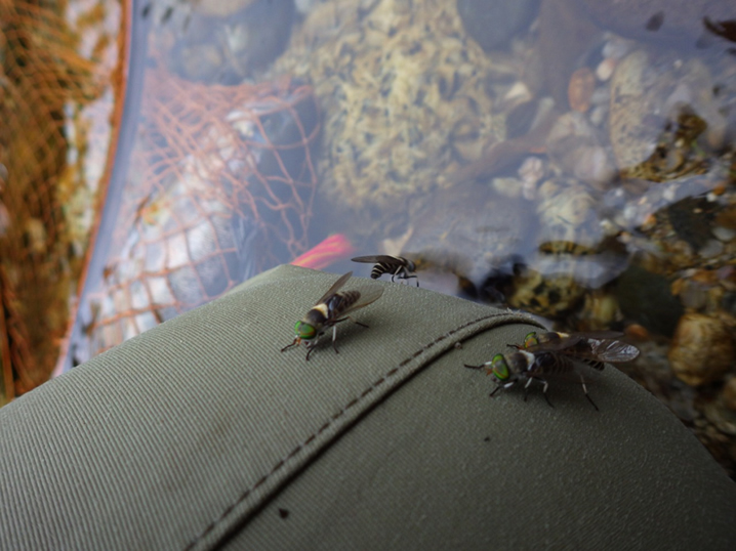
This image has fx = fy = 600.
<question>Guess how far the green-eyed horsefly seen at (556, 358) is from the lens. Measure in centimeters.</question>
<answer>approximately 7.3 cm</answer>
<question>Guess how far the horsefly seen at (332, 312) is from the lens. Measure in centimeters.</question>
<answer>approximately 7.8 cm</answer>
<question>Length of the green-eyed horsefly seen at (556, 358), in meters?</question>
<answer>approximately 0.020 m</answer>
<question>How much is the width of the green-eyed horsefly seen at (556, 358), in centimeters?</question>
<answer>approximately 0.9 cm</answer>
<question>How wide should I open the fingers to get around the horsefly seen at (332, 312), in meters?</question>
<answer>approximately 0.007 m</answer>
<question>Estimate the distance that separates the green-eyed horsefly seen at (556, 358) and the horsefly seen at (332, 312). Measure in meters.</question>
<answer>approximately 0.028 m</answer>
